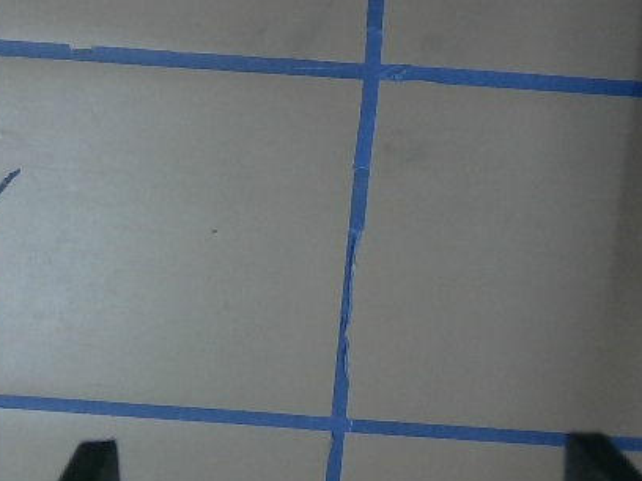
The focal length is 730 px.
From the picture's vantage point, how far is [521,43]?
453mm

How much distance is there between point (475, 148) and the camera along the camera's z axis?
46.9 cm

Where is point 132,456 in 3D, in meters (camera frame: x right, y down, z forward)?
(-0.131, 0.150, 0.515)

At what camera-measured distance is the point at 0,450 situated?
1.675 ft

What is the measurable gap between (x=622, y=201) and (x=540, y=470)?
7.70 inches

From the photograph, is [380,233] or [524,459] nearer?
[380,233]

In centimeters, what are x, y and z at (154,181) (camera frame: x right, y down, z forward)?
(-10.8, -3.8, 46.7)

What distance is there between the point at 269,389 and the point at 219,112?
0.19 meters

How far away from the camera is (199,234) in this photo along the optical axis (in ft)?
1.56

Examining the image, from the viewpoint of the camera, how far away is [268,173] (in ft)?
1.54

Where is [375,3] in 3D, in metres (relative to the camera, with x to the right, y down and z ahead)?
(0.034, -0.147, 0.444)

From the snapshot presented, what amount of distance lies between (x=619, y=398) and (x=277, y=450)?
0.24 meters

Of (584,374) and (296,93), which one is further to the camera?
(584,374)

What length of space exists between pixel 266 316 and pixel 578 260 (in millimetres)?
209

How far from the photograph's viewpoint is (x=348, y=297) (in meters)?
0.49

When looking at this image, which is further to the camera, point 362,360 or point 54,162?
point 362,360

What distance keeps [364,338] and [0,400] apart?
25.3 cm

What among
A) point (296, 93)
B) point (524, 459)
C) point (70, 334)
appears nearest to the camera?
point (296, 93)

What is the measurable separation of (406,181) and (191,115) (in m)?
0.14

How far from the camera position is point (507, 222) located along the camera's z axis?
0.48m

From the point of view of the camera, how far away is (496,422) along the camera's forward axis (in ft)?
1.69

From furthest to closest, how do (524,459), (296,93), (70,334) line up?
(524,459) > (70,334) > (296,93)

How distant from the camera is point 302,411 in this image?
51.0cm
